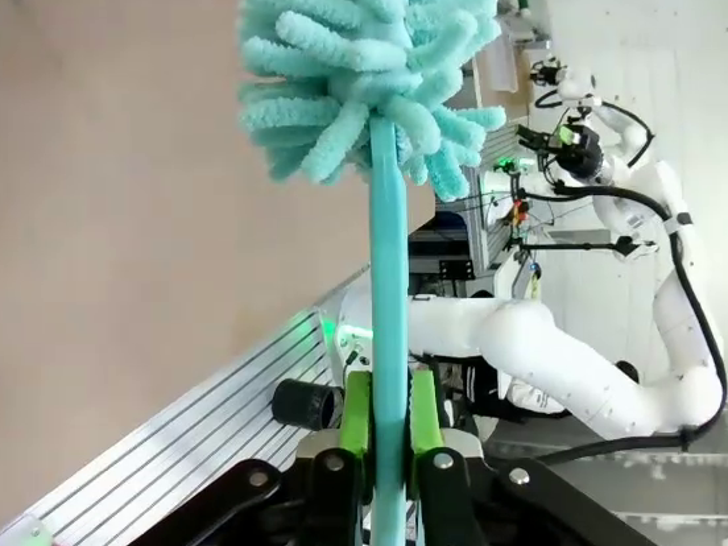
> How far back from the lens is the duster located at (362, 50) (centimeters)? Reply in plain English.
Measured from the camera, the duster located at (362, 50) is 11.2 centimeters away.
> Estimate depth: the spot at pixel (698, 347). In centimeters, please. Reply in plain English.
The depth of the spot at pixel (698, 347) is 66.4 centimeters.
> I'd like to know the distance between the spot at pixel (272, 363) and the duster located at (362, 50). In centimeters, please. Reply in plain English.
The vector from the spot at pixel (272, 363) to the duster located at (362, 50) has a length of 70.0 centimeters.
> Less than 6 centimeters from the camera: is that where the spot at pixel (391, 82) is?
No.
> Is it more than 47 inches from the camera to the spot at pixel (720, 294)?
Yes.
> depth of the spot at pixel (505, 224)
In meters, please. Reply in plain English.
Measured from the camera, the spot at pixel (505, 224) is 2.145 meters away.
